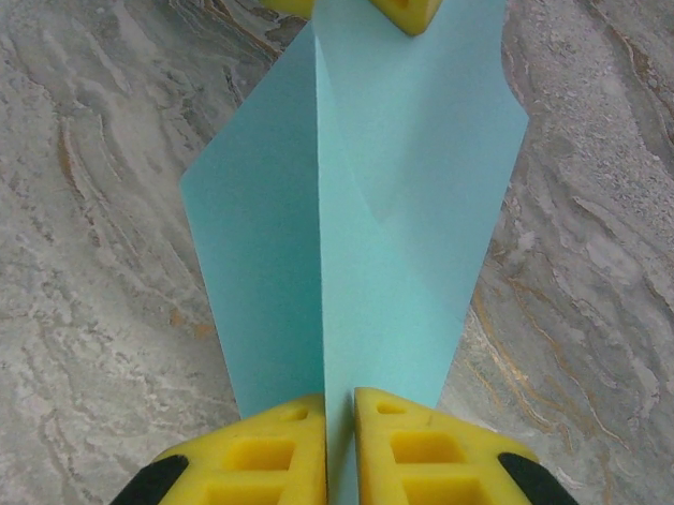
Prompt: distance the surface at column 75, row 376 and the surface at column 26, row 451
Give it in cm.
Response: roughly 1.8 centimeters

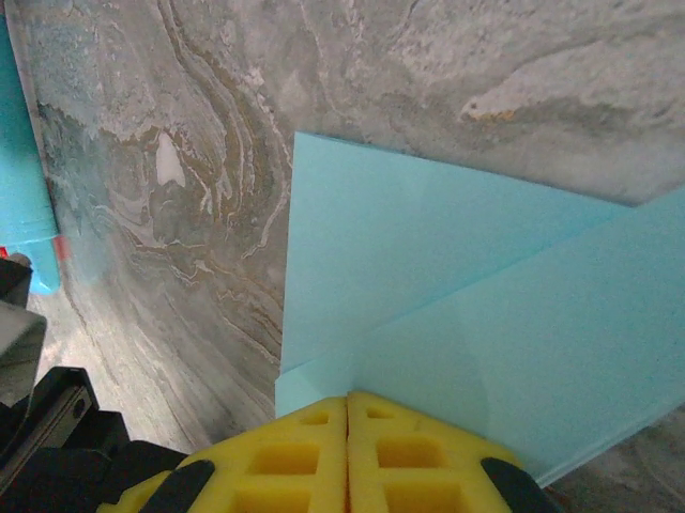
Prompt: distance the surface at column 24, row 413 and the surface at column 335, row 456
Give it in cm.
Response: roughly 10.7 centimeters

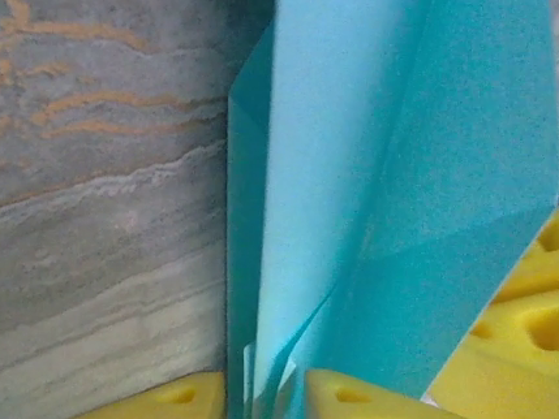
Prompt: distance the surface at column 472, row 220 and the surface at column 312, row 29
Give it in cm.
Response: roughly 4.7 centimeters

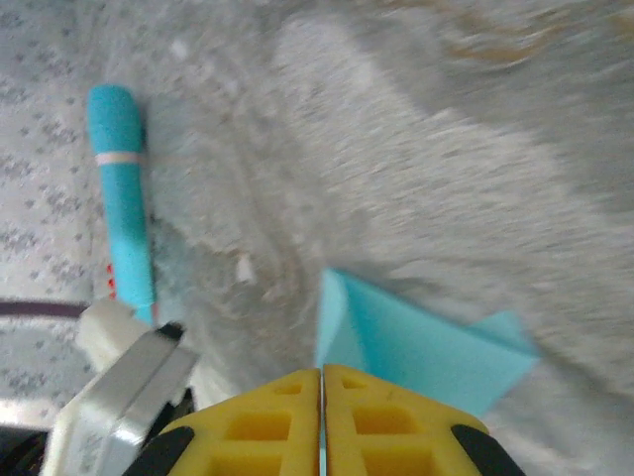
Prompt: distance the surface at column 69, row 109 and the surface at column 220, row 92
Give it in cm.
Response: roughly 55.4 centimeters

